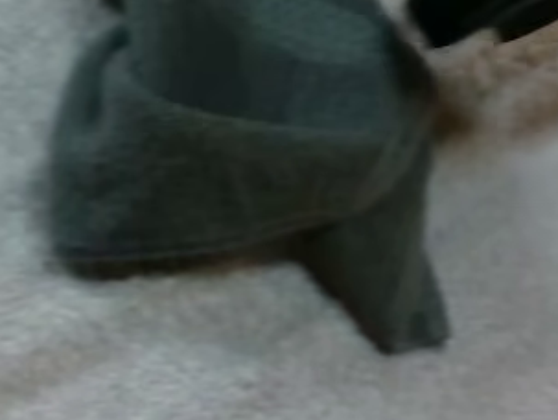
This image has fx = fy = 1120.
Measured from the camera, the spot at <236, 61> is 38.9 centimeters away.
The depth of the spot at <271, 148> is 35.6 centimeters.
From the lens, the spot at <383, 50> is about 40.9 centimeters away.
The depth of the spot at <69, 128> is 39.2 centimeters.
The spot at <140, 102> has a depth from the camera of 35.1 centimeters.
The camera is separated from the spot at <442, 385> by 38.0 centimeters.
